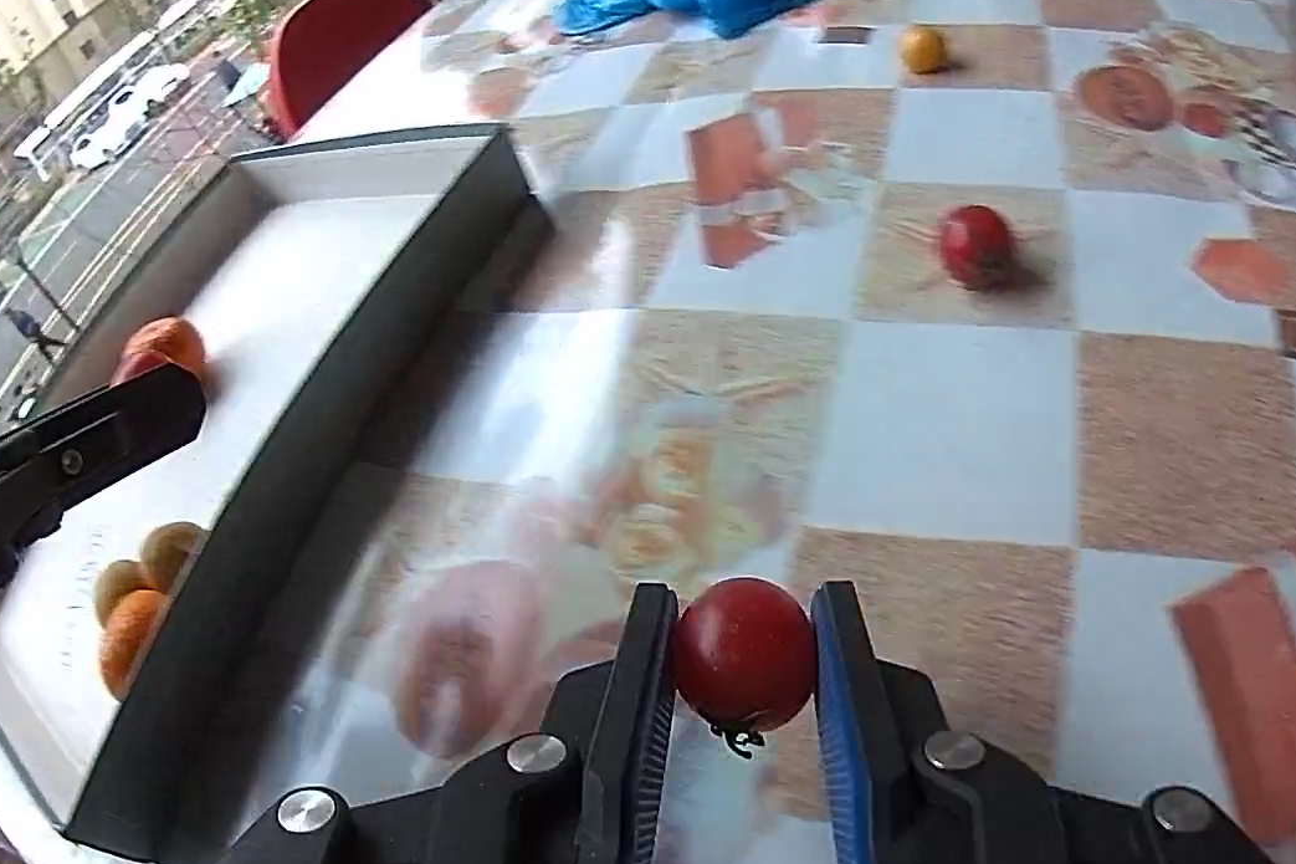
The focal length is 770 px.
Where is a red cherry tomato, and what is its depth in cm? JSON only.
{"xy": [741, 642], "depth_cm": 10.6}
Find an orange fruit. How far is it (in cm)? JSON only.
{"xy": [133, 619], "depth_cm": 16.0}
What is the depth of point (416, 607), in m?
0.185
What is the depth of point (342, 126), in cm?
40.0
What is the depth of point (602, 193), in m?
0.281
